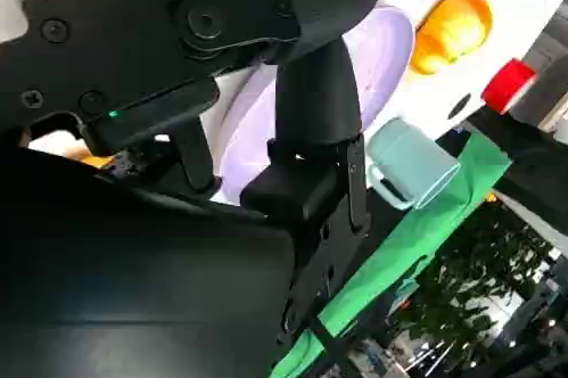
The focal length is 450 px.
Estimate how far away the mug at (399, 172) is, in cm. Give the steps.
Real size ≈ 9.1 cm
Edges: (381, 195), (428, 138)
Size in the image = √((428 - 381)² + (195 - 138)²) = 74 px
Distance from the camera = focal length × real size / size in the image = 450 × 9.1 / 74 = 55.3 cm
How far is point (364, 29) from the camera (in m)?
0.335
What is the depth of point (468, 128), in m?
1.239
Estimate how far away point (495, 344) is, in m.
4.566
